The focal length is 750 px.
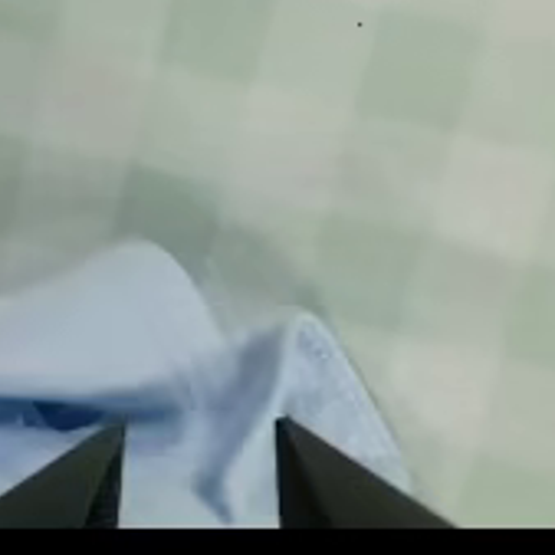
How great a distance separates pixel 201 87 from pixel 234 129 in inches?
0.84

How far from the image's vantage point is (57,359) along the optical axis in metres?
0.282

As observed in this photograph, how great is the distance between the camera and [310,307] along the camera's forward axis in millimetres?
303

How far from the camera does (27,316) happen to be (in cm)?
28.7

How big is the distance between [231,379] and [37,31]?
6.28 inches

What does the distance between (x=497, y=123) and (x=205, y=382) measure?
152 mm

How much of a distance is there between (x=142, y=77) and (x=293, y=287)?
0.103 m

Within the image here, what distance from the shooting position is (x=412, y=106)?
30.2 cm

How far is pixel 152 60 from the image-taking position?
0.977ft

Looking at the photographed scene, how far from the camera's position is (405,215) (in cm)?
30.4

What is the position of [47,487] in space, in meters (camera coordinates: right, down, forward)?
(-0.045, 0.041, 0.142)

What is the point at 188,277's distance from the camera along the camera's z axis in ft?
0.988

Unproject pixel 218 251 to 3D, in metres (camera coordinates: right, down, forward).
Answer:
(-0.024, -0.011, 0.301)

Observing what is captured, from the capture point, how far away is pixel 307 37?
0.300 meters

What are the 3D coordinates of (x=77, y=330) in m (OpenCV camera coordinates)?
(-0.077, 0.020, 0.285)

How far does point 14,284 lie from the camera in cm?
29.6

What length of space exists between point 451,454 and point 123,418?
5.15 inches

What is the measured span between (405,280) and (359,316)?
2.3 cm
